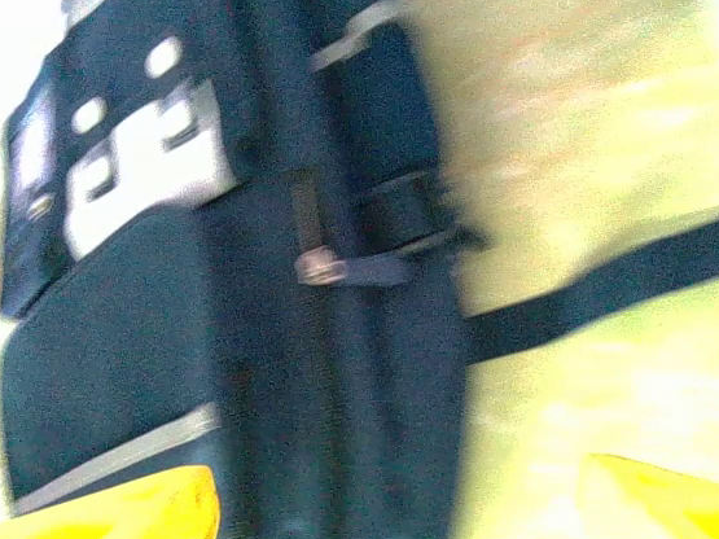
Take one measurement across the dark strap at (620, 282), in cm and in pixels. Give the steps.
Real size ~ 2.2 cm
Opposite edges: (612, 259), (630, 306)
Apparent size = sqrt((630 - 612)**2 + (306 - 259)**2) = 50 px
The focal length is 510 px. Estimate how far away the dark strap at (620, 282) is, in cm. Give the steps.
Distance from the camera = focal length * real size / apparent size = 510 * 2.2 / 50 = 22.4 cm
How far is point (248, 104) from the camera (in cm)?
21.9
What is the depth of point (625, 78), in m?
0.243
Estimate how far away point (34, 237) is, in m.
0.296
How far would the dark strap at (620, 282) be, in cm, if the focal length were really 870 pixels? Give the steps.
Distance from the camera = focal length * real size / apparent size = 870 * 2.2 / 50 = 38.3 cm
